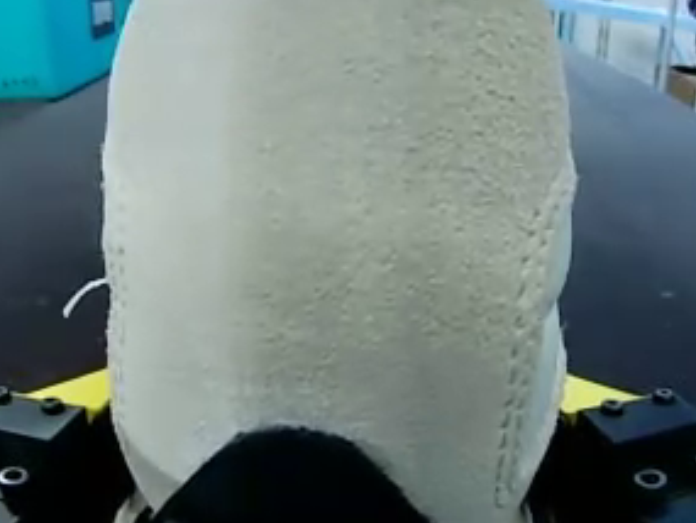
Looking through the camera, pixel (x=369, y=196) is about 6 cm away.
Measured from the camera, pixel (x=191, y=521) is 5 cm away.
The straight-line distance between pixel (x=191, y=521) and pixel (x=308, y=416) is 2 cm.
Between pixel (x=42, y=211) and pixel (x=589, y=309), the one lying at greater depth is pixel (x=42, y=211).
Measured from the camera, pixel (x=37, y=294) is 18 cm away.
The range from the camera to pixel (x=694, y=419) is 7 cm.
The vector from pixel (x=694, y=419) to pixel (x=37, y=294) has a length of 21 cm.
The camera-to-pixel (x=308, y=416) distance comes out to 6 cm.
